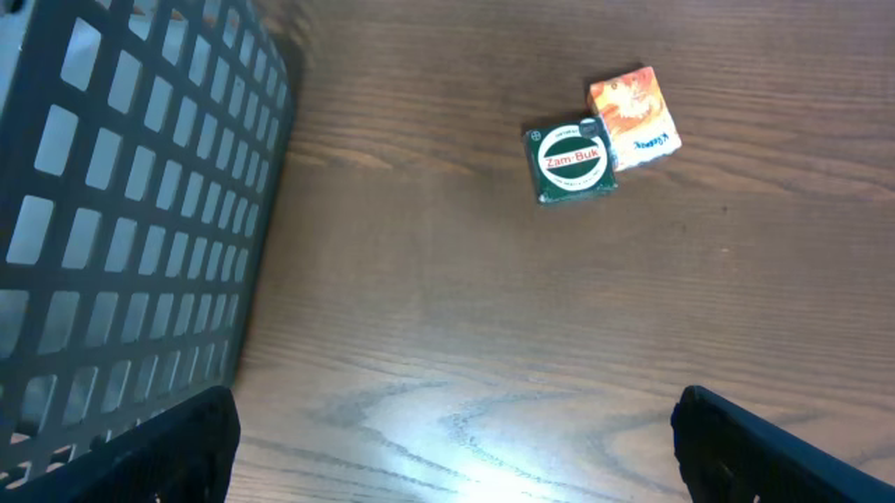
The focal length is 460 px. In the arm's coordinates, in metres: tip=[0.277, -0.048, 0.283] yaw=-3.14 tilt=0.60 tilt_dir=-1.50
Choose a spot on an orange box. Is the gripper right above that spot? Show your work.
Orange box: at (625, 98)
Going straight down, the gripper lands at: (465, 343)
Offset right in the image ≈ 0.130 m
Offset up in the image ≈ 0.202 m
Image right, in the arm's axes = (cos(yaw), sin(yaw)) = (cos(-3.14), sin(-3.14)) = (-1.000, -0.002)
Image up, in the arm's axes = (-sin(yaw), cos(yaw)) = (0.002, -1.000)
Move = offset right * image right + offset up * image up = 0.130 * (-1.000, -0.002) + 0.202 * (0.002, -1.000) = (-0.130, -0.202) m
Target = tip + move = (0.277, -0.048) + (-0.130, -0.202) = (0.147, -0.250) m
Length of the move = sqrt((-0.130)^2 + (-0.202)^2) = 0.240 m
Lined up (within 0.02 m)? 0.240 >= 0.02, so no
